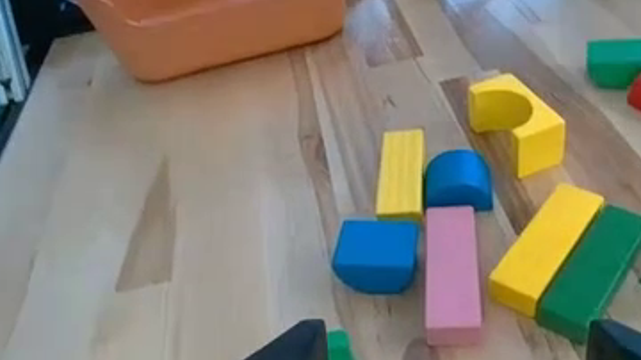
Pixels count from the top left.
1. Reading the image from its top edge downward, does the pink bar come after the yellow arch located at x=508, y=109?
yes
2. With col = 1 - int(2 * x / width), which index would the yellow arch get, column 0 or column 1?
column 0
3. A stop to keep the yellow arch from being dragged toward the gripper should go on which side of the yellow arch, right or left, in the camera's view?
left
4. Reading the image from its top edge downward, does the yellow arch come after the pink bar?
no
